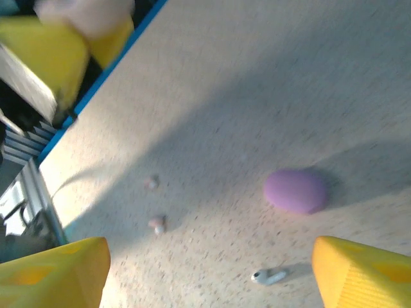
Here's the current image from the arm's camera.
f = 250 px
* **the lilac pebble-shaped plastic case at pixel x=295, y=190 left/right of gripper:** Right
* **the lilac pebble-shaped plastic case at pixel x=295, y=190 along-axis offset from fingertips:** 13cm
